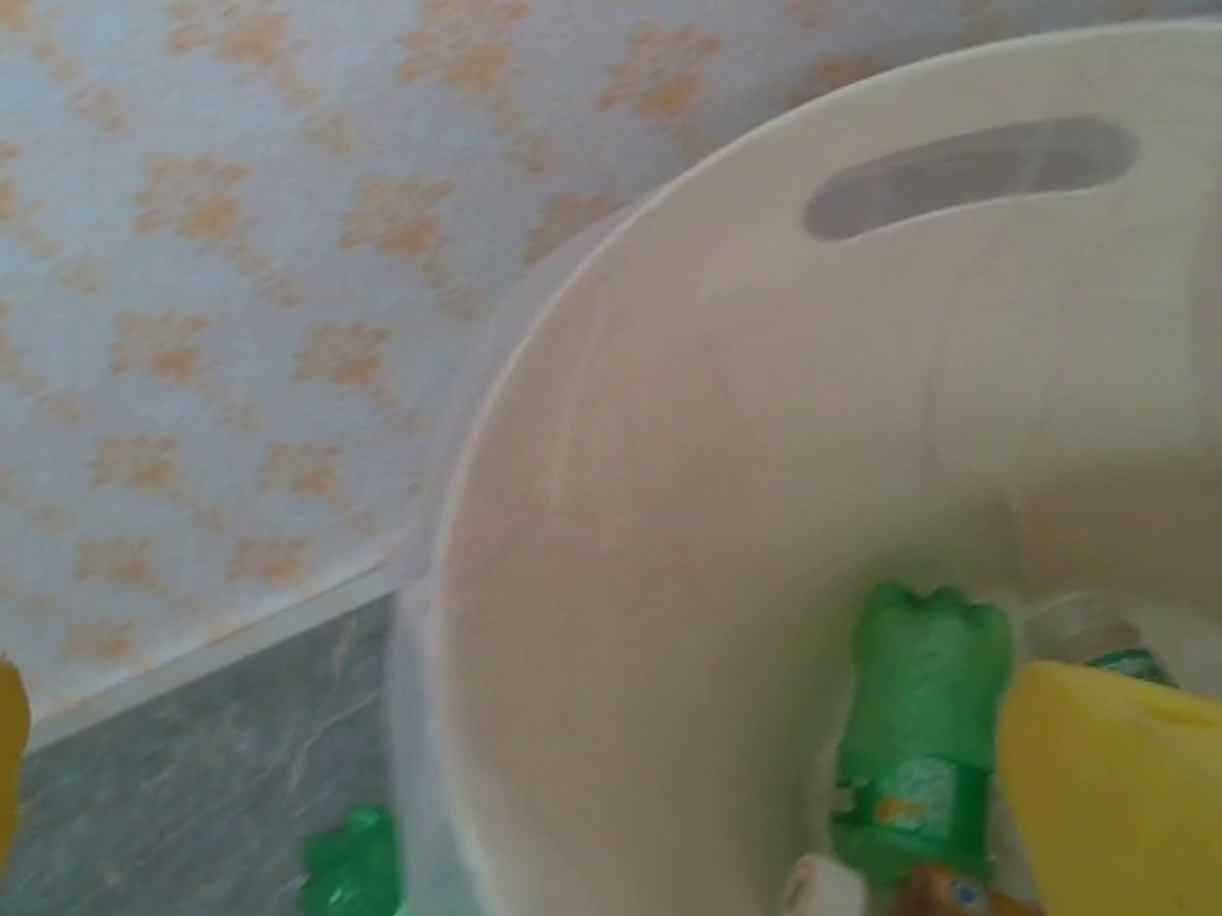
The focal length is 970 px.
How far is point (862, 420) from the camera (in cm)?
35.4
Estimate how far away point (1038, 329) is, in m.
0.319
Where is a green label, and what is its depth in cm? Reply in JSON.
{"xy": [929, 798], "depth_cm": 35.8}
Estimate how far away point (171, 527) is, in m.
0.597
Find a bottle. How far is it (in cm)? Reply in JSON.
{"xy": [934, 655], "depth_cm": 38.1}
